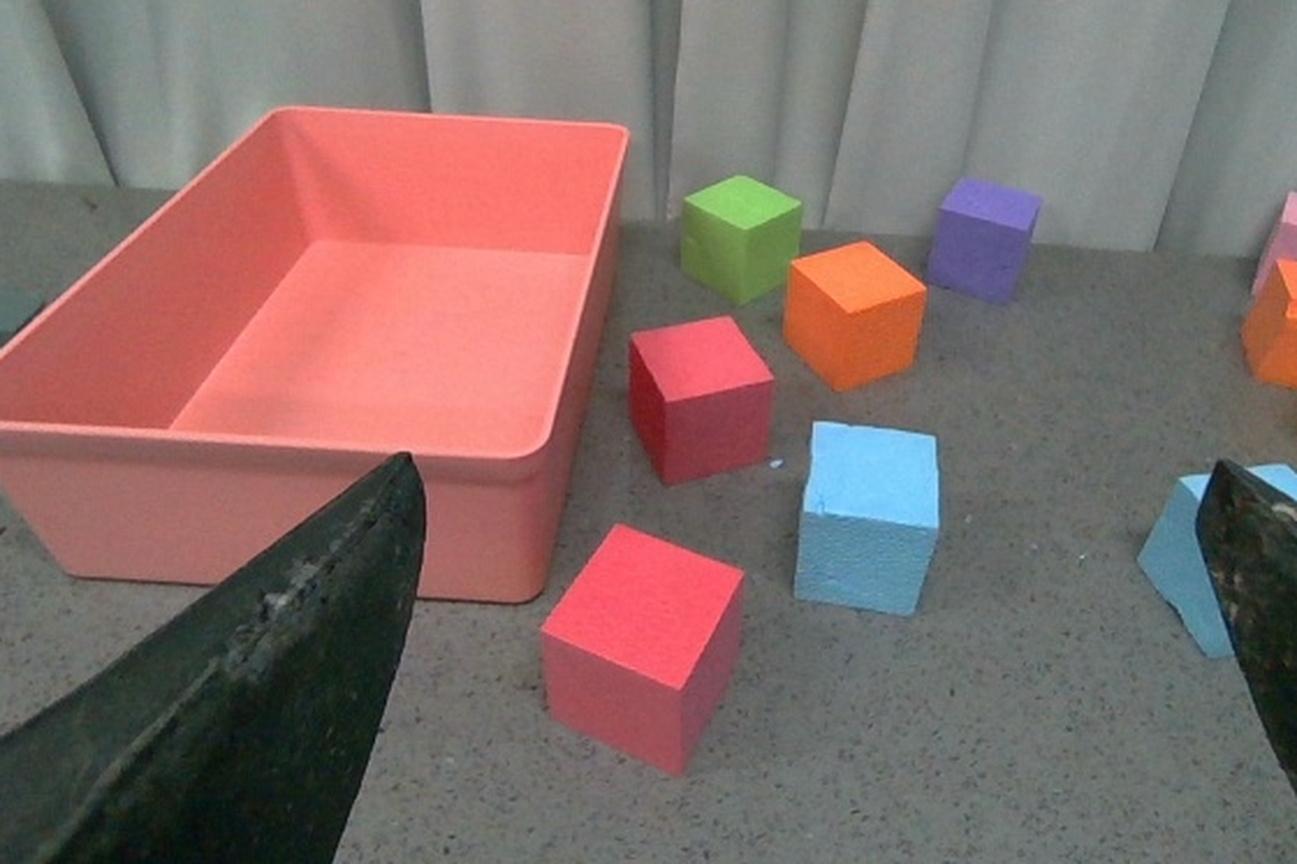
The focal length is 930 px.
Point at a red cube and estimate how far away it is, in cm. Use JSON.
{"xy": [698, 378], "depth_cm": 47.5}
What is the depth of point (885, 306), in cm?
55.5
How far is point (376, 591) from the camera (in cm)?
8.7
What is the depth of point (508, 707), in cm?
38.3
